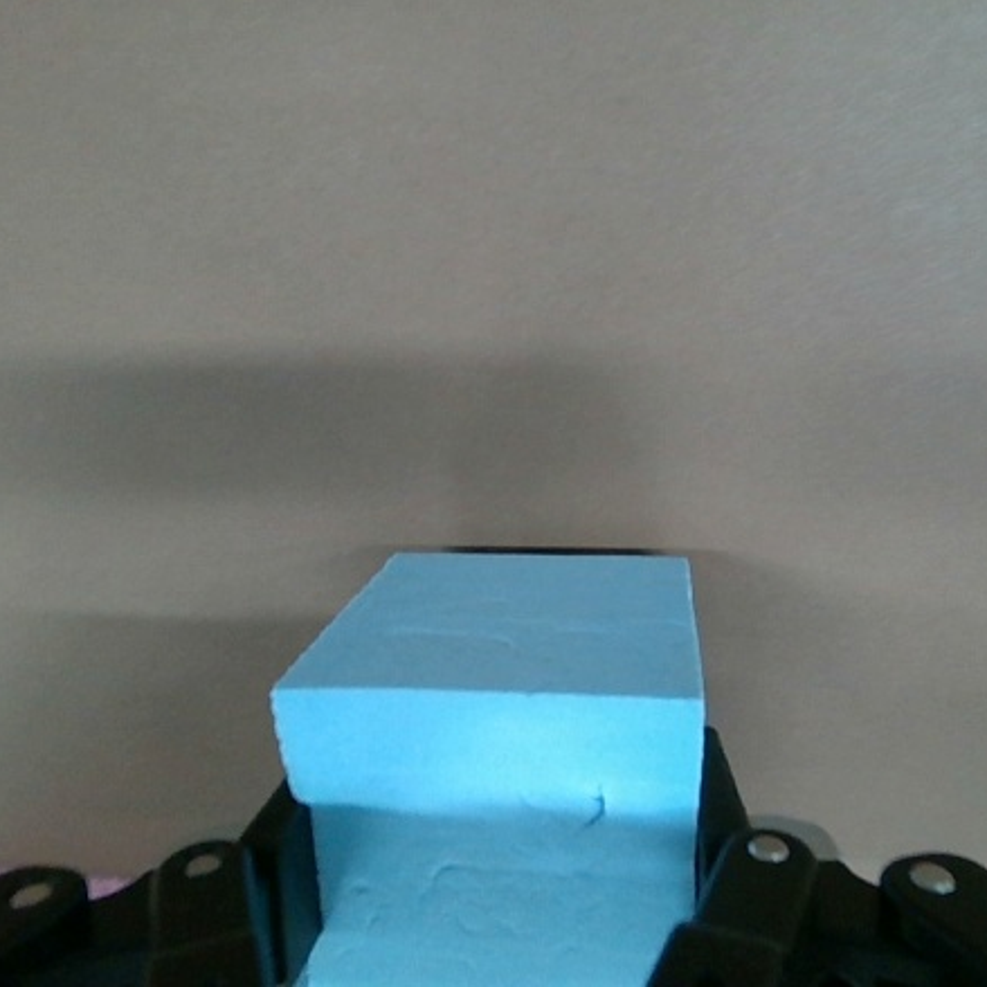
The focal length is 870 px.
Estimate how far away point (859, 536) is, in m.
0.182
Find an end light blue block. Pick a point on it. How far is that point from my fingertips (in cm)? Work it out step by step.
Where the fingertips would meet: at (514, 767), depth ≈ 16.4 cm
End light blue block: at (489, 727), depth ≈ 12.1 cm
Ahead = object depth − fingertip depth = 12.1 − 16.4 = -4.3 cm
Right of the fingertips ≈ -0.1 cm
Down from the fingertips ≈ -2.1 cm
Distance = √(ahead² + right² + down²) = √((-4.3)² + (-0.1)² + (-2.1)²) = 4.8 cm
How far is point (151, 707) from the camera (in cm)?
20.8
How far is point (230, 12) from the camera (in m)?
0.175
